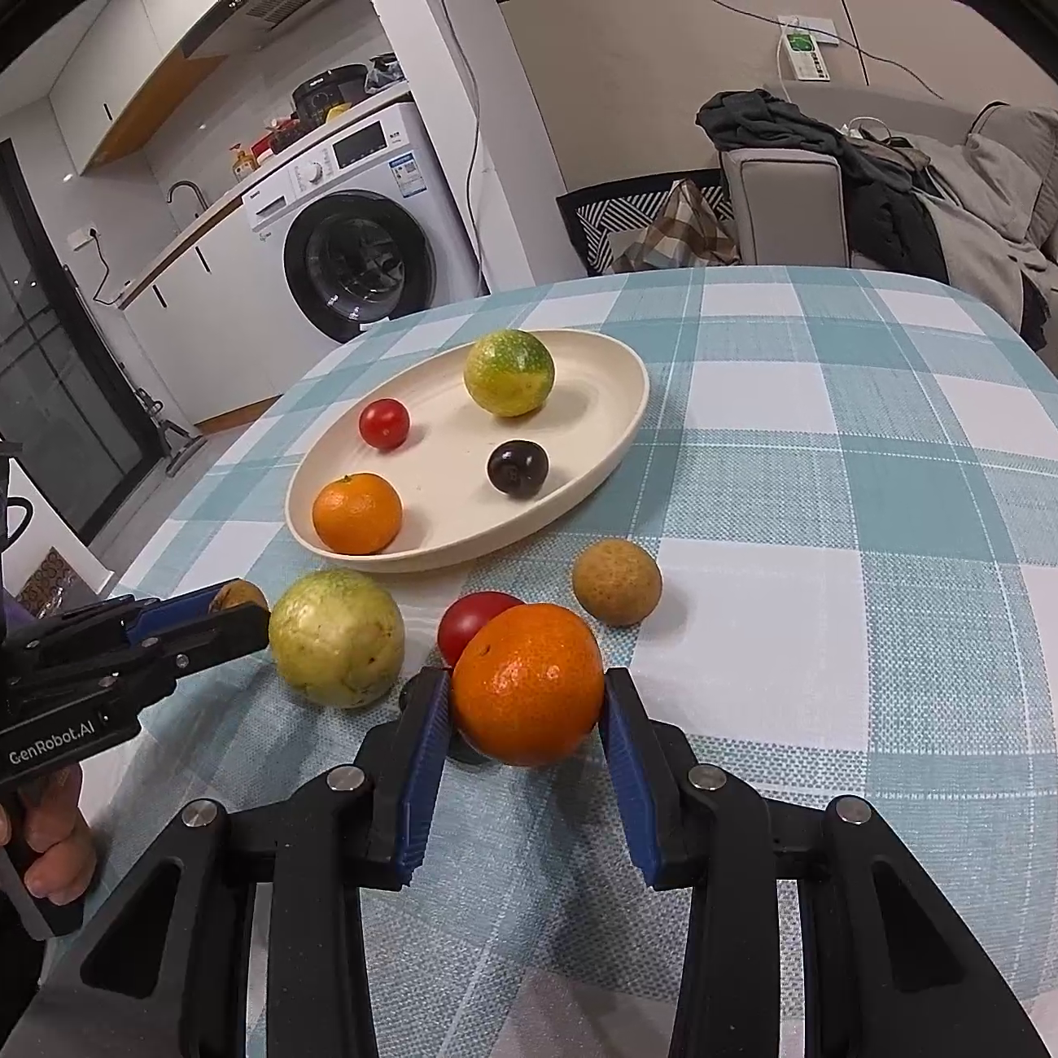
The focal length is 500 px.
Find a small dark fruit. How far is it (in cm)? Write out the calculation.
Pixel: (520, 465)
Edges: (491, 453), (545, 480)
Apparent span = √((545 − 491)² + (480 − 453)²) = 60 px
True span ≈ 2.6 cm
Distance from the camera = focal length × true span / apparent span = 500 × 2.6 / 60 = 21.7 cm
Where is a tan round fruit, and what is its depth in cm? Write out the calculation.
Pixel: (614, 574)
Edges: (581, 553), (653, 610)
Apparent span = √((653 − 581)² + (610 − 553)²) = 92 px
True span ≈ 2.8 cm
Distance from the camera = focal length × true span / apparent span = 500 × 2.8 / 92 = 15.2 cm
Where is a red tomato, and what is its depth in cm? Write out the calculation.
Pixel: (469, 611)
Edges: (439, 647), (499, 592)
Apparent span = √((499 − 439)² + (647 − 592)²) = 81 px
True span ≈ 2.5 cm
Distance from the camera = focal length × true span / apparent span = 500 × 2.5 / 81 = 15.4 cm
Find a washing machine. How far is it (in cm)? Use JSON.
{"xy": [352, 255], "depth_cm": 127.8}
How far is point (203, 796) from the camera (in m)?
0.162
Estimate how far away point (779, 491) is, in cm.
17.9
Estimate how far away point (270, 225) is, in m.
1.071
